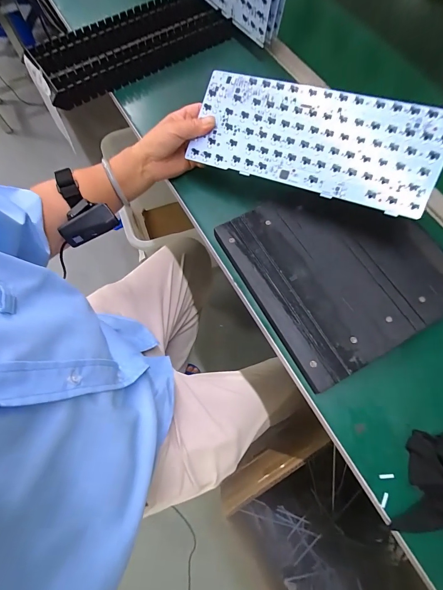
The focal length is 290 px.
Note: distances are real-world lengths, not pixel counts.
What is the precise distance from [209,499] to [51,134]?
1861 millimetres

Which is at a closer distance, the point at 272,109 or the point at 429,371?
the point at 429,371

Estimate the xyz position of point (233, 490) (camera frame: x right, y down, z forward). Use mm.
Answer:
(20, 320, 472)

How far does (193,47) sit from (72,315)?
1.808ft

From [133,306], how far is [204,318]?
0.542m

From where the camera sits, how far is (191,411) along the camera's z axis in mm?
504

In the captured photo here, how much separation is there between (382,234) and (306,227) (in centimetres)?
9.9

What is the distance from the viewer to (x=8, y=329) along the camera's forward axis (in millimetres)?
215

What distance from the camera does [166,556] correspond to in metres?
0.757

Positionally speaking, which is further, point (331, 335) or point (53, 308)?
point (331, 335)

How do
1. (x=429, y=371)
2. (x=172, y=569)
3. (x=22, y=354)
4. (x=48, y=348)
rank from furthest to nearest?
(x=172, y=569) > (x=429, y=371) > (x=48, y=348) > (x=22, y=354)

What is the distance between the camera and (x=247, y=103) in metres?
0.396

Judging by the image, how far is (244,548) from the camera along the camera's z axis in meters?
0.791

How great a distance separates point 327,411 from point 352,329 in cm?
10.1

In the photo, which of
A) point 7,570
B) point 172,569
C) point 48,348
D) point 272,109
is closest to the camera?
point 7,570

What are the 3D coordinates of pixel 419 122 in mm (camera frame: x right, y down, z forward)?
(225, -197, 338)

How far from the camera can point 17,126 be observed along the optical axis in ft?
4.990

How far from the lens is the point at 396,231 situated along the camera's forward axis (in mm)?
391

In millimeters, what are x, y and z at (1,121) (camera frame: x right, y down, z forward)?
(-1129, -887, 1525)

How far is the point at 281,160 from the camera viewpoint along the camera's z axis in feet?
1.256

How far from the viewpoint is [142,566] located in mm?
735

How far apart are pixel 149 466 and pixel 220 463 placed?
0.205 m
